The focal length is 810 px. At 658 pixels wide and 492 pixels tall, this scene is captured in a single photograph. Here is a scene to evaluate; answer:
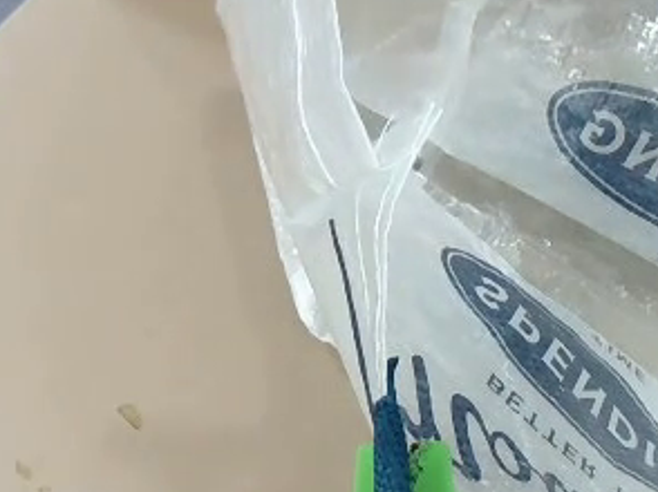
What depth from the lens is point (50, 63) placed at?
386 mm

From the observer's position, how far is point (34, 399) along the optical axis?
1.167 ft

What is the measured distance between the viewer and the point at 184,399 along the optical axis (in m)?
0.352

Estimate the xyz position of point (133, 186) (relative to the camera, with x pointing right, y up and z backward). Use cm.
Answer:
(-9.2, 2.8, -37.1)

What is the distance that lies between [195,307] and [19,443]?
0.349 feet

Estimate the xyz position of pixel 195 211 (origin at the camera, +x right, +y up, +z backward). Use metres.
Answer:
(-0.061, 0.016, -0.367)

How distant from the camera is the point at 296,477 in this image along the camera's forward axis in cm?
34.2

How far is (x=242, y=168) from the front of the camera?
370 mm

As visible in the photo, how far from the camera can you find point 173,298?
0.361 m

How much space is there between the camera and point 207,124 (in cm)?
37.5

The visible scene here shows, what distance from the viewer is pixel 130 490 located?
0.345m

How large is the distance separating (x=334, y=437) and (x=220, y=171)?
13.1 cm

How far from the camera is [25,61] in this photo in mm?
387

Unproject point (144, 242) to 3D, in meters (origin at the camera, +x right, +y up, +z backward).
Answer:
(-0.085, 0.002, -0.366)
